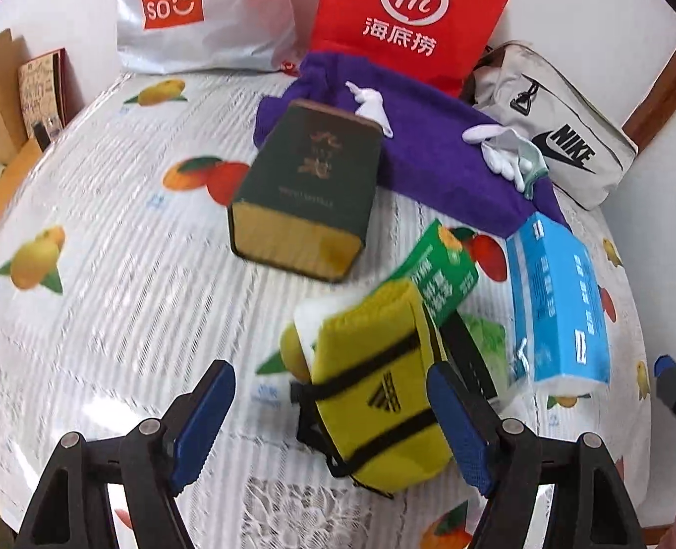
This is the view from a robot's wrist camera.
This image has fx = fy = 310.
- the surface at (x=85, y=257) camera depth: 17.1 centimeters
- relative depth the surface at (x=254, y=293) wrt the surface at (x=530, y=462): 14.2 centimeters
- lens-to-surface at (x=295, y=505) distance: 13.7 centimeters
- sensor-to-surface at (x=365, y=196) distance: 17.6 centimeters
- camera depth of the surface at (x=310, y=66): 29.0 centimeters
- measured depth of the surface at (x=150, y=163): 22.4 centimeters
